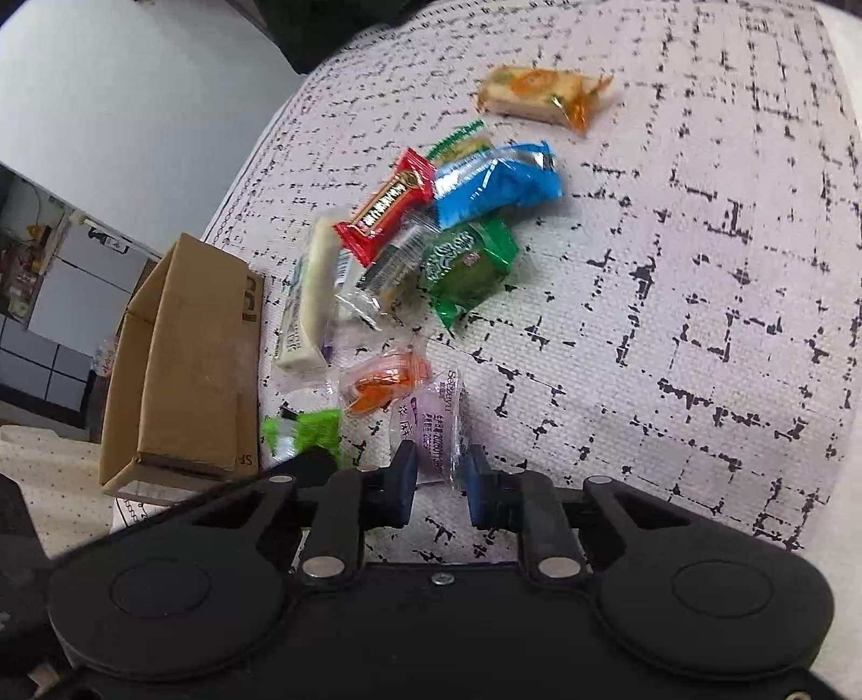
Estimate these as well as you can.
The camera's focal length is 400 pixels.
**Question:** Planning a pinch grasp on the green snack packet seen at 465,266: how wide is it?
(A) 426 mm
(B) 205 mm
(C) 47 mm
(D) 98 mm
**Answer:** (C)

